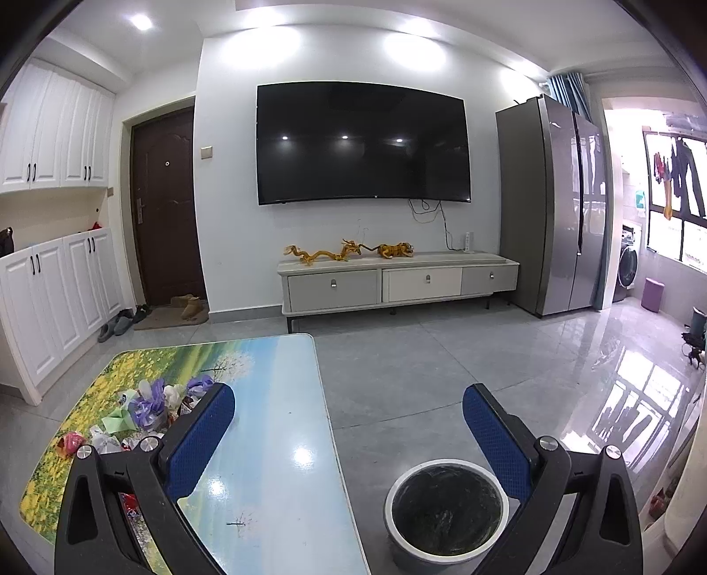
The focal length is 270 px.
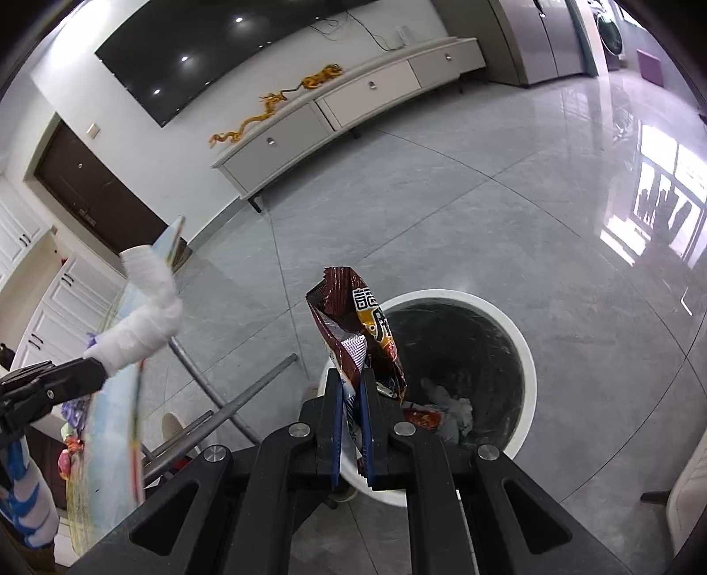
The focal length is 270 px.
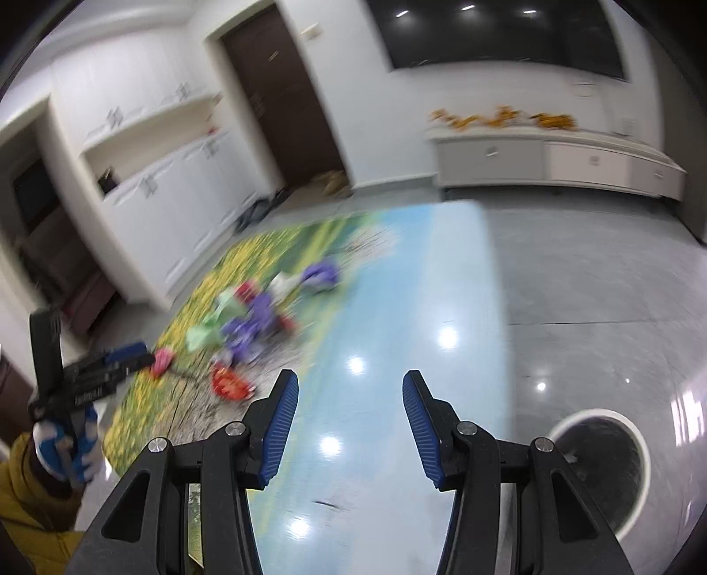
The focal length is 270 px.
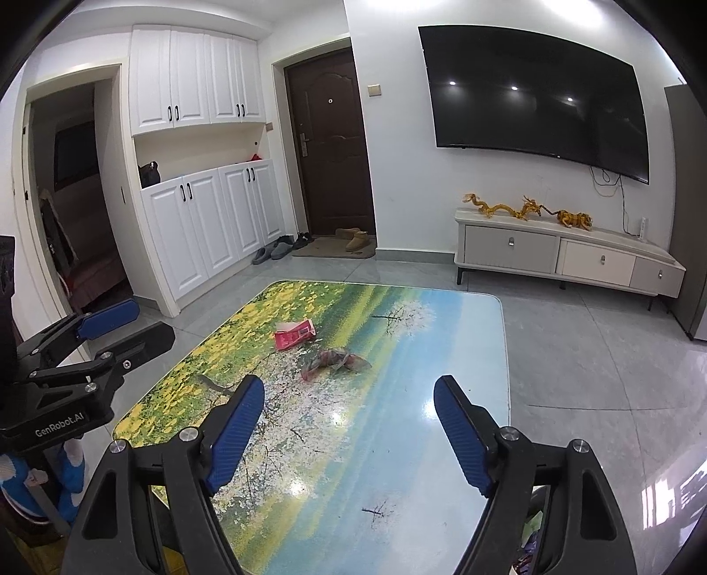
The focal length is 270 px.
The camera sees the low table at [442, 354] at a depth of 1.3 ft.
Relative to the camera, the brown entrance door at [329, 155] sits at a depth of 7.7 ft.
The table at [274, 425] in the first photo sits 1.2 ft from the camera.
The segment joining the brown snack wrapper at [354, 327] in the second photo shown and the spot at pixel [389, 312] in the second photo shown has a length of 0.7 ft.
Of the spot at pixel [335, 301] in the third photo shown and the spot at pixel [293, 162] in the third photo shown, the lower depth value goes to the spot at pixel [335, 301] in the third photo shown.
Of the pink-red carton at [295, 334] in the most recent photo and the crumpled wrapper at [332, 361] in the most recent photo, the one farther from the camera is the pink-red carton.
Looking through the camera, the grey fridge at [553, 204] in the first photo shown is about 4.7 ft away.
